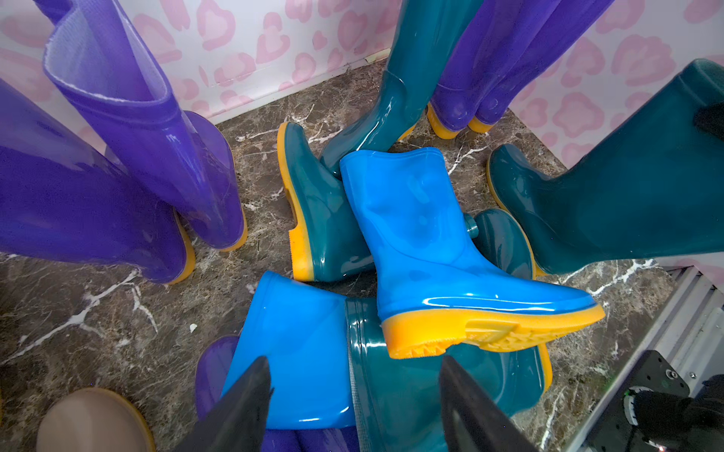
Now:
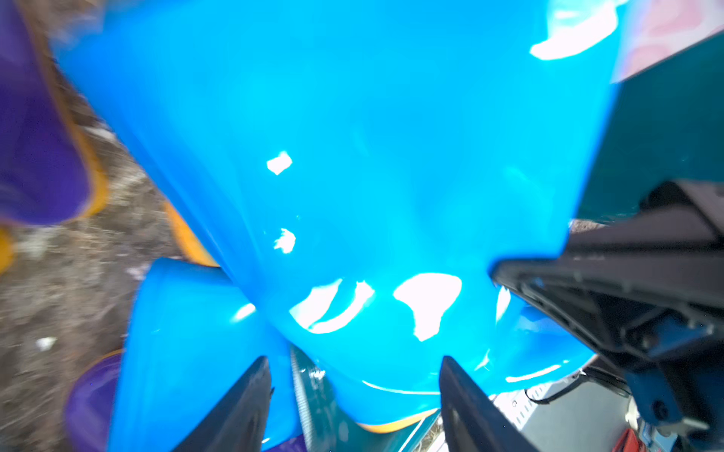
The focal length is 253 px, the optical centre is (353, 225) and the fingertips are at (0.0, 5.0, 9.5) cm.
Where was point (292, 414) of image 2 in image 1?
[346, 394]
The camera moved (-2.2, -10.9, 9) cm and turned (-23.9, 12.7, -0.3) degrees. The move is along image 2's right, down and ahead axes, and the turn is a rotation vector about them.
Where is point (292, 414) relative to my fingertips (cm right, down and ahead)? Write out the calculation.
In image 1: (346, 394)
Lens distortion: small
With the camera's turn undone = (346, 394) rotated by (23.9, -12.7, 0.3) degrees = (293, 271)
Disparity in y = 271 − 414 = -143 px
Pixels from centre = 271 − 225 = 46 px
Depth = (focal length × move down − pixels from centre × move ahead) ÷ disparity = (253 × (-10.9) − 46 × 9) ÷ (-143) = (-2757.7 − 414) ÷ (-143) = -3171.7 ÷ (-143) = 22.2 cm
Right of the camera ≈ -5.4 cm
Down from the camera ≈ 15.6 cm
From the fingertips = (right, down, depth) − fingertips = (-5.4, 15.6, 22.2) − (0.0, 5.0, 9.5) = (-5.4, 10.6, 12.7) cm
Between the fingers? no
